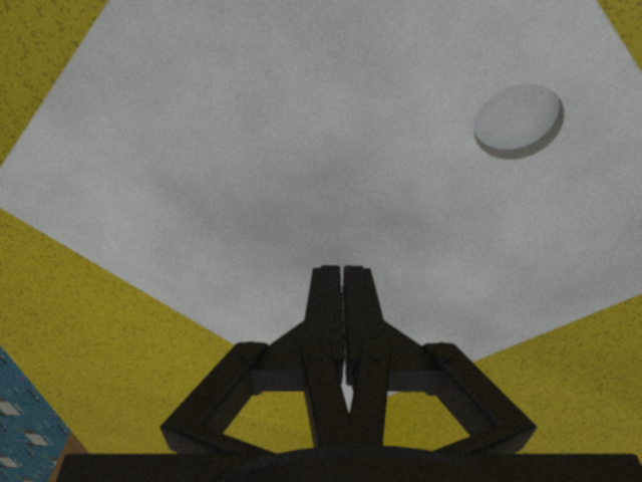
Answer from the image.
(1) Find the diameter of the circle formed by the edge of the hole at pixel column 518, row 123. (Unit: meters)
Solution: ~0.025 metres
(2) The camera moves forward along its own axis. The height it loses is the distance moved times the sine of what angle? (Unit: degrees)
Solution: ~46 deg
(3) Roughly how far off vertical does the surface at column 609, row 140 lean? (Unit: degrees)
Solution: ~90 deg
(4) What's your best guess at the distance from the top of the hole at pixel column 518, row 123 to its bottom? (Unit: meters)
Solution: ~0.006 metres
